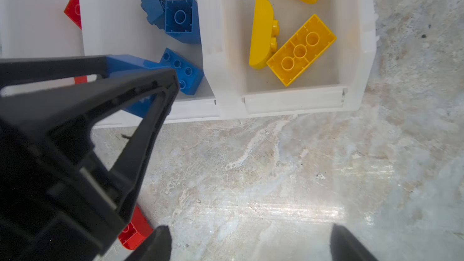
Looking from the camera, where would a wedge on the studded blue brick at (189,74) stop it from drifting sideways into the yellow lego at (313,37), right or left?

Right.

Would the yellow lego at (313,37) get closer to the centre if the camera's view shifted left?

No.

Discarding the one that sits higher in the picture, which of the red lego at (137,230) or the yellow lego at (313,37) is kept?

The red lego.

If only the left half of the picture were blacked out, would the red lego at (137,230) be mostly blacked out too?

Yes.

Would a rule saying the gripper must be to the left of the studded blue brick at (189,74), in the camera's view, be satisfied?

No.

